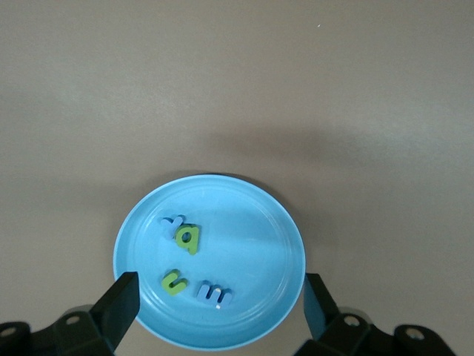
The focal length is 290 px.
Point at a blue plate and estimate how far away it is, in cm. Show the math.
Pixel: (250, 251)
Edge pixels: (169, 182), (253, 341)
Span in the image = sqrt((253 - 169)^2 + (341 - 182)^2) = 180 px
Real span ≈ 19.8 cm
Distance from the camera = focal length * real span / span in the image = 290 * 19.8 / 180 = 31.9 cm
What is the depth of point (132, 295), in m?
0.142
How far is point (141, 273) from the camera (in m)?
0.317
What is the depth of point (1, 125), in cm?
29.1
